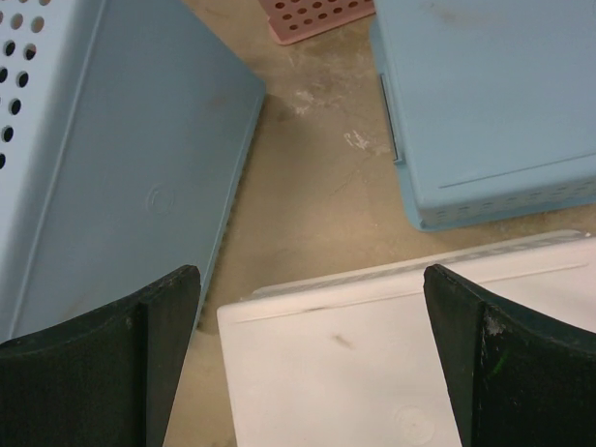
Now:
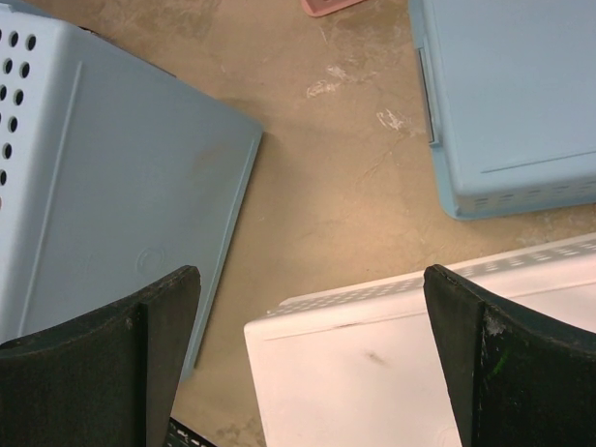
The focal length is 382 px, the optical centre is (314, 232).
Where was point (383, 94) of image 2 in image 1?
[349, 116]
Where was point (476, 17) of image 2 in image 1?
[428, 49]
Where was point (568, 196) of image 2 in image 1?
[519, 207]
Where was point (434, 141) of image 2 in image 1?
[398, 159]
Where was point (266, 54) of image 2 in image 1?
hidden
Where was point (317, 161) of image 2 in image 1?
[289, 180]
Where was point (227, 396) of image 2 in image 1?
[208, 414]
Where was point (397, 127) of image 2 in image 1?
[363, 146]
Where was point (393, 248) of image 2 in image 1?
[364, 260]
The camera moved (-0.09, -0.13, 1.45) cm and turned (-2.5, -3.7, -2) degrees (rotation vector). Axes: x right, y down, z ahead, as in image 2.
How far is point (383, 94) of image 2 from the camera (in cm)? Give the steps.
Match in image 1: (349, 116)
Lens distortion: small
Without the rotation = (349, 116) rotated by (2.5, 3.7, 2) degrees = (379, 98)
Shift in x = 379 - 383 = -4 px, too small to triangulate
Estimated depth ≈ 33.3 cm
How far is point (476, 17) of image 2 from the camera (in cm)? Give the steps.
Match in image 1: (428, 49)
Lens distortion: small
Without the rotation = (428, 49) rotated by (2.5, 3.7, 2) degrees = (465, 28)
Shift in x = 465 - 476 = -11 px
Pixels from centre = 465 - 314 = 151 px
Depth = (focal length * move right - pixels from centre * move ahead) / shift = (382 * (-0.09) - 151 * 1.45) / (-11) = (-34.38 - 218.95) / (-11) = -253.33 / (-11) = 23.0 cm
